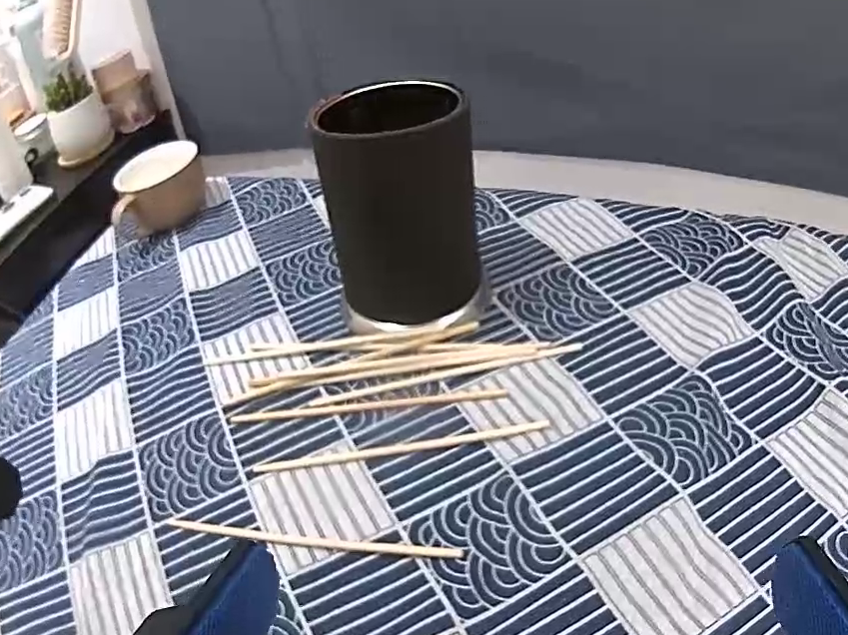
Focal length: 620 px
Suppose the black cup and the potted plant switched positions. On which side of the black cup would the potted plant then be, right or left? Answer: right
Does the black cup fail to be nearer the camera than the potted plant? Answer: no
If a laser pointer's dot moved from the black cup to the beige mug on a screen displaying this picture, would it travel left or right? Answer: left
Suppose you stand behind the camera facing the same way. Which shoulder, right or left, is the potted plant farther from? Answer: right
